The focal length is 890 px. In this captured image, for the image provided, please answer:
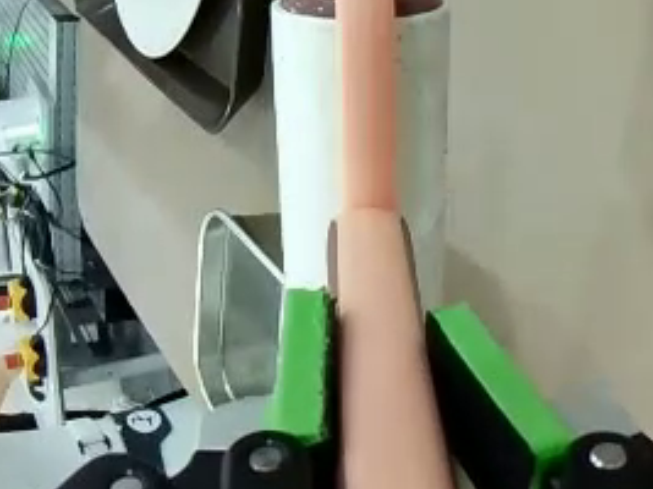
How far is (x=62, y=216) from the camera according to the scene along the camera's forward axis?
6.337 feet

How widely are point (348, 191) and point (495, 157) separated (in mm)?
185

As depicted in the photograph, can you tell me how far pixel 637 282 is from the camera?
292mm

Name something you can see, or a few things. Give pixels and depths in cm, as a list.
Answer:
- handle (382, 485): 11.5 cm
- roller (316, 143): 19.4 cm

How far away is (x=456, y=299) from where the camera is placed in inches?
15.12

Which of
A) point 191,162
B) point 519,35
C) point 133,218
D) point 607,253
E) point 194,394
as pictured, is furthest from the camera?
point 133,218

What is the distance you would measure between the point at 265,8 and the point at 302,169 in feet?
1.05

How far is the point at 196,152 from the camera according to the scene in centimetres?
63.1

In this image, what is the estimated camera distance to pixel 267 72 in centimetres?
51.7

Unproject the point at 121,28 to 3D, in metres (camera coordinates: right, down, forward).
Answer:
(-0.173, -0.176, 0.707)

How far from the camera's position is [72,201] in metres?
1.93

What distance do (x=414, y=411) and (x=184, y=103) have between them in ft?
1.53

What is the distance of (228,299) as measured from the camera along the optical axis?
506mm

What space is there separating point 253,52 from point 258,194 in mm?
91

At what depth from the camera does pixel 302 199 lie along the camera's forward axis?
20.4cm

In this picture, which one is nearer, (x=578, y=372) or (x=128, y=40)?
(x=578, y=372)

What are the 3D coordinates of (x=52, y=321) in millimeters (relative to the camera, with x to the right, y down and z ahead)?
(-635, 188, 1990)

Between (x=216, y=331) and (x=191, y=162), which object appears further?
(x=191, y=162)
